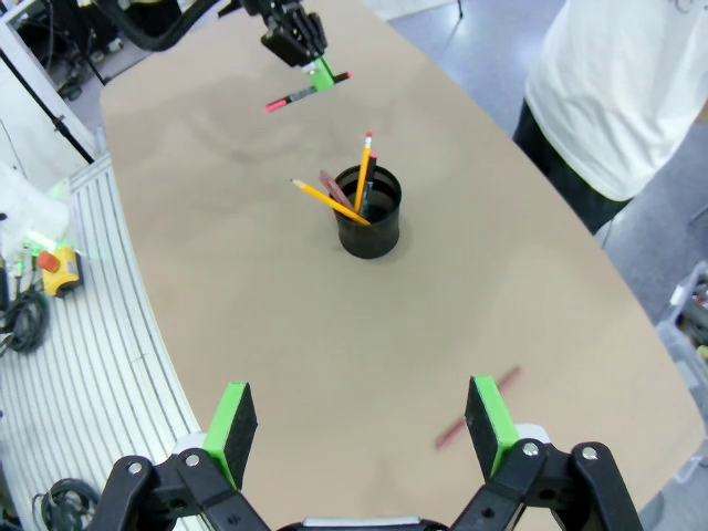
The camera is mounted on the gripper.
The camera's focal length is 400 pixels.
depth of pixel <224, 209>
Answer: Approximately 57.6 centimetres.
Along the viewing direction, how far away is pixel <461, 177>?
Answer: Approximately 56.3 centimetres.
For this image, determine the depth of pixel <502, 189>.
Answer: Approximately 55.1 centimetres.
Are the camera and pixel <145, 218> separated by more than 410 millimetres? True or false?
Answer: True.
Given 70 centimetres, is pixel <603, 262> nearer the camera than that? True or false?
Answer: True.
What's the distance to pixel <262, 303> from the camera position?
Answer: Approximately 51.9 centimetres.
